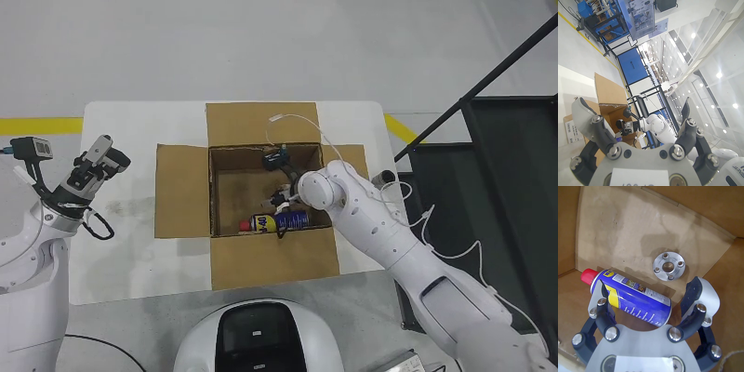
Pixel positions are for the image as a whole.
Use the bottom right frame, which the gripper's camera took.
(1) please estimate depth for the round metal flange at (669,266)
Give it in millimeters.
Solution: approx. 152 millimeters
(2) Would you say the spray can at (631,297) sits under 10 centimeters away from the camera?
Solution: no
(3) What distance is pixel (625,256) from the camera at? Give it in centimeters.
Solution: approx. 17.5 centimeters
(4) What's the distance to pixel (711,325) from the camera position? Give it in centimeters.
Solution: approx. 11.4 centimeters
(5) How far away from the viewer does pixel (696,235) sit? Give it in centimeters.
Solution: approx. 13.8 centimeters
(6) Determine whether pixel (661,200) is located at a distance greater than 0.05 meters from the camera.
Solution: yes
